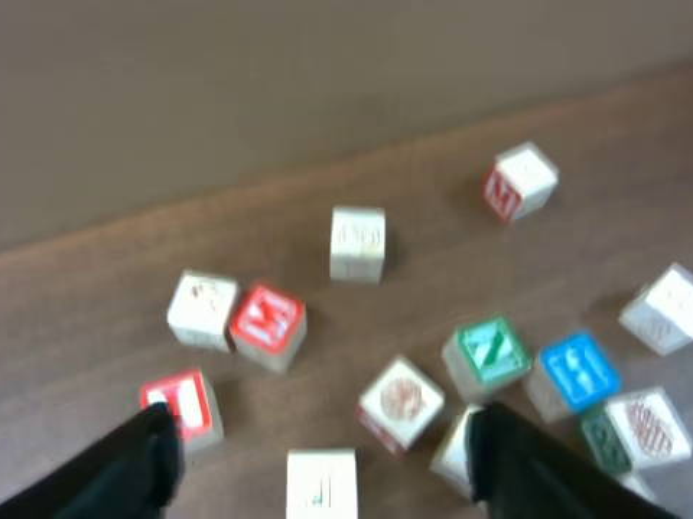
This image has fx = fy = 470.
The white cube at (324, 483) is the target. How far do I shift sideways and vertically to align?
It needs 0.3 cm to the left and 10.3 cm down.
Is the pale cube at (202, 309) left or right of the robot hand?
Going by the photo, left.
